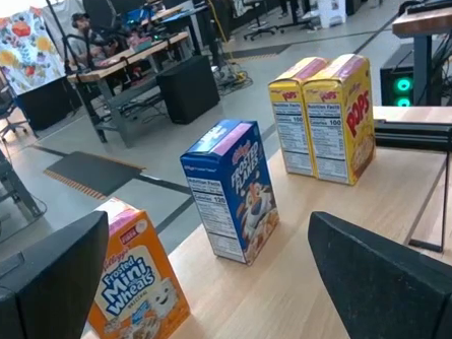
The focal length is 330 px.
the yellow box located at 337,90 vs the blue cereal box located at 224,160 closest: the blue cereal box
the yellow box located at 337,90 overall length: 13.5 centimetres
real length of the blue cereal box located at 224,160: 13.4 centimetres
the orange box located at 141,309 depth (from camera): 24.8 centimetres
Distance (the orange box located at 141,309, the yellow box located at 337,90): 26.7 centimetres
